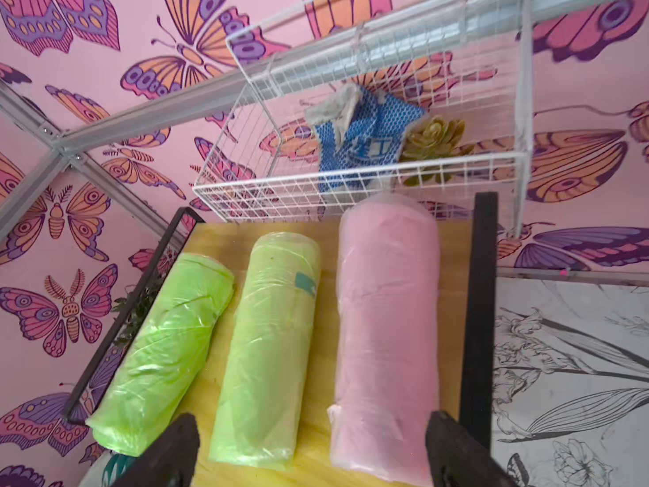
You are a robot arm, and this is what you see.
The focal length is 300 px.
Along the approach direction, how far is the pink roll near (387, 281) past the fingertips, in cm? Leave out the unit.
7.1
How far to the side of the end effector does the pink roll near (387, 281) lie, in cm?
3.8 to the right
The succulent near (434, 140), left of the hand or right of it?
right
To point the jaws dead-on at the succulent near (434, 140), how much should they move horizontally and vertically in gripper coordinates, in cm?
9.9 to the right and 6.1 up
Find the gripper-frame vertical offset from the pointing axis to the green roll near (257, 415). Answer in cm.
4.1 down
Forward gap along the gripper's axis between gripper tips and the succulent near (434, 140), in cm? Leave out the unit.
19.8
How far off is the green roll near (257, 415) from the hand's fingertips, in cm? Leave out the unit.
6.1
